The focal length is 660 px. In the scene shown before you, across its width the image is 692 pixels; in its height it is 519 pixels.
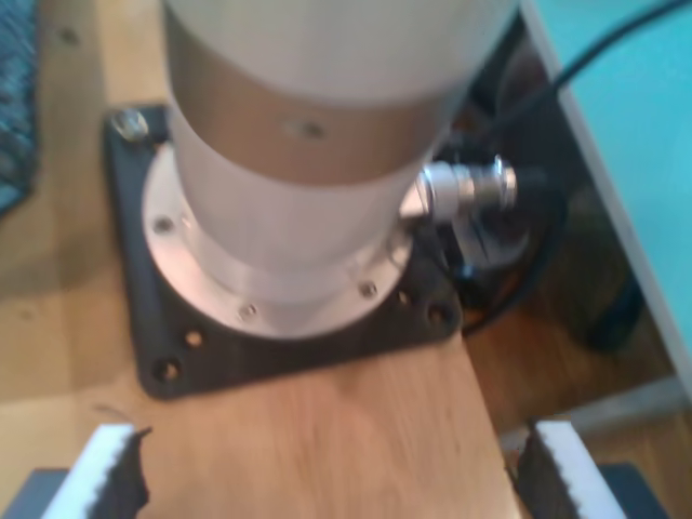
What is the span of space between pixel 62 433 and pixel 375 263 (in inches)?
5.49

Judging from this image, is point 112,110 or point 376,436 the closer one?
point 376,436

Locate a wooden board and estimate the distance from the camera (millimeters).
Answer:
[324,433], 276 millimeters

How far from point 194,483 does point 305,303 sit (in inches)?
3.26

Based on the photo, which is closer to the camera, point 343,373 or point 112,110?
point 343,373

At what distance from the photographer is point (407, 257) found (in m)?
0.291

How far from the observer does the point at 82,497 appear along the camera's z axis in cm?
10.5

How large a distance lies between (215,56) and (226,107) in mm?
15

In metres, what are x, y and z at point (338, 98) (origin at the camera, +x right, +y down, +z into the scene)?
(-0.002, -0.035, 0.138)

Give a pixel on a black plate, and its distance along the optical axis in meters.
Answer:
[161,324], 0.276 meters

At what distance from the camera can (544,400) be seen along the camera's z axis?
114.2cm

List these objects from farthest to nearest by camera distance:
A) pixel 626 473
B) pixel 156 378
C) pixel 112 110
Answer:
pixel 112 110, pixel 156 378, pixel 626 473

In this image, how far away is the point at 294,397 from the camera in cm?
28.0

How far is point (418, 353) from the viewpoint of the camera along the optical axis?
11.72 inches

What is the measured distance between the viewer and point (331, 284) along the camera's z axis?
0.790ft

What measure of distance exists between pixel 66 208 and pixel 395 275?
0.487ft

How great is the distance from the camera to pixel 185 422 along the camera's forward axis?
0.880 feet

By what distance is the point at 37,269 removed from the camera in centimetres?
28.1

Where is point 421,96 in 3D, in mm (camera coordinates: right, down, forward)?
(16, -36, 141)
